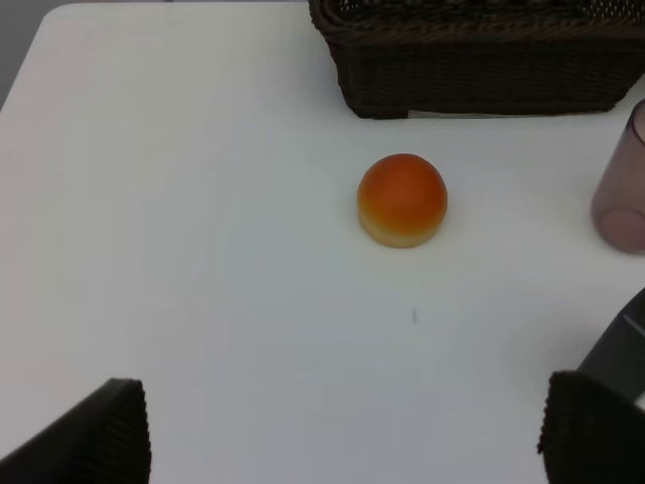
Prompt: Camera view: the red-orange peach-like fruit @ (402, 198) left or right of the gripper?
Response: Right

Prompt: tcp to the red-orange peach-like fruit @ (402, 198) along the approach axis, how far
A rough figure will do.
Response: 12 in

